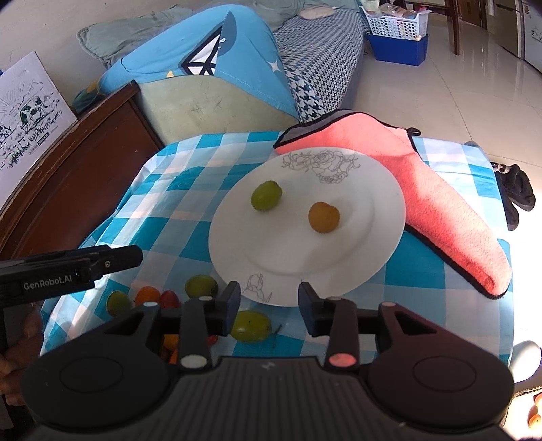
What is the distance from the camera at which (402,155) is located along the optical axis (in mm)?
240

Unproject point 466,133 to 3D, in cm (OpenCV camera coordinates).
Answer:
(77.2, -36.5, 69.6)

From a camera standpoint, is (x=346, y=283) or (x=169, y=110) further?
(x=169, y=110)

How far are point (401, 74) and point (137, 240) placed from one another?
1550mm

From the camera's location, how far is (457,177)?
9.07 inches

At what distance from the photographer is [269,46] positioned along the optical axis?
314 mm

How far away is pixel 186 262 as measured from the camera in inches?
10.99

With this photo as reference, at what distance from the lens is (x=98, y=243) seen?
0.381 m

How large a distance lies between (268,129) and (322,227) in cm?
25.8

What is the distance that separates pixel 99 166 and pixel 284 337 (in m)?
0.438

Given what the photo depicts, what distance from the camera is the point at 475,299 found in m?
0.152

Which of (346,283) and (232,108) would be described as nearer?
(346,283)

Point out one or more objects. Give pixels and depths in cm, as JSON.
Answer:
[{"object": "white plate", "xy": [356, 257], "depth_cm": 20.1}, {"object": "orange fruit", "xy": [323, 217], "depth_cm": 22.9}, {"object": "blue cover", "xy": [210, 68], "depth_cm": 34.4}, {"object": "green fruit", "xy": [266, 196], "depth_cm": 26.9}, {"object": "pink towel", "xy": [440, 203], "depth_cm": 18.7}]

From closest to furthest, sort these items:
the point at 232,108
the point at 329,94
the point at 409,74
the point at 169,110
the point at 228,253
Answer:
the point at 228,253 → the point at 232,108 → the point at 169,110 → the point at 329,94 → the point at 409,74

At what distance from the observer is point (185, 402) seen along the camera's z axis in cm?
4.1

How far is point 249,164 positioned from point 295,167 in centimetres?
9.2

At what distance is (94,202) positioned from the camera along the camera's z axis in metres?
0.392

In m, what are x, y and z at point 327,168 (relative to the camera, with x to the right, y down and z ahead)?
(0.071, -0.070, 0.287)
